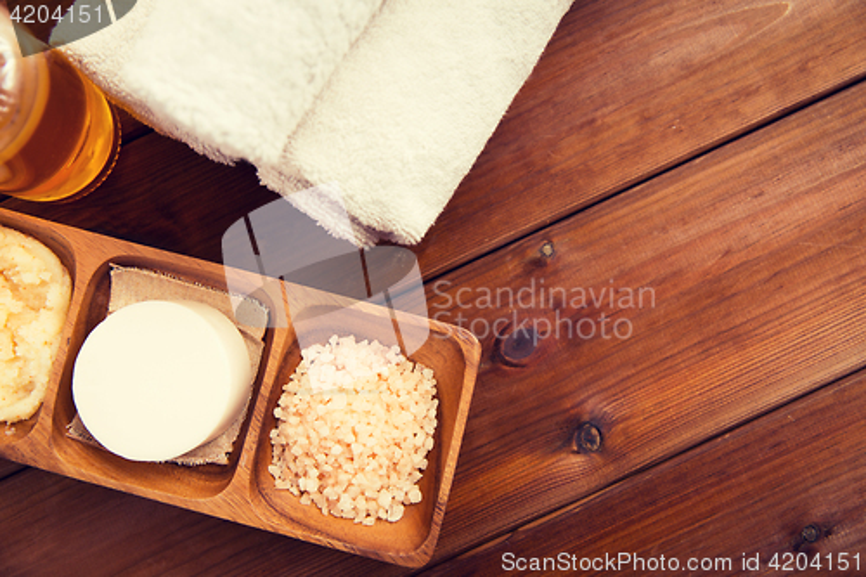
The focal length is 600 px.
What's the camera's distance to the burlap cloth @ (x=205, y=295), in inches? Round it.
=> 10 inches
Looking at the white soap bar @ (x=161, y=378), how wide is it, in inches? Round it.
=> 3 inches
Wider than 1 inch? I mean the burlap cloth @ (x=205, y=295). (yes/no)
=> yes
